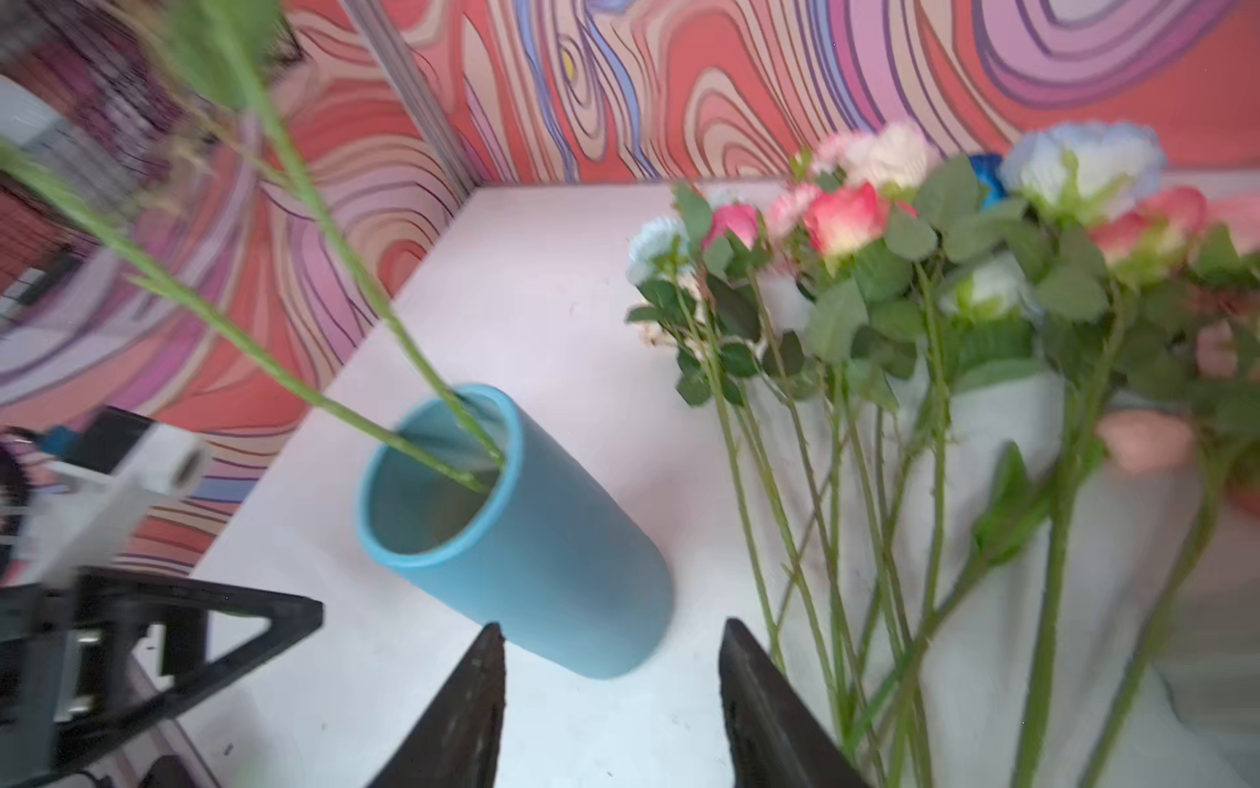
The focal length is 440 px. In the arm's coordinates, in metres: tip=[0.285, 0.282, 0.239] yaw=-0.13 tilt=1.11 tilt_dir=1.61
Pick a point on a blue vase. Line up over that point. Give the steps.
Blue vase: pixel (531, 531)
Going straight down, the gripper lands at: (726, 702)
Gap right in the picture ≈ -0.047 m
Gap up in the picture ≈ 0.041 m
Picture right, in the arm's axes = (cos(yaw), sin(yaw)) = (cos(-0.13), sin(-0.13)) = (0.992, -0.130)
Picture up, in the arm's axes = (-sin(yaw), cos(yaw)) = (0.130, 0.992)
Move = gap right * picture right + gap up * picture up = -0.047 * (0.992, -0.130) + 0.041 * (0.130, 0.992) = (-0.041, 0.047) m
Target = tip + move = (0.285, 0.282) + (-0.041, 0.047) = (0.244, 0.329) m
Distance to move = sqrt((-0.041)^2 + 0.047^2) = 0.062 m
Lined up to begin with (within 0.02 m)? 0.062 >= 0.02, so no
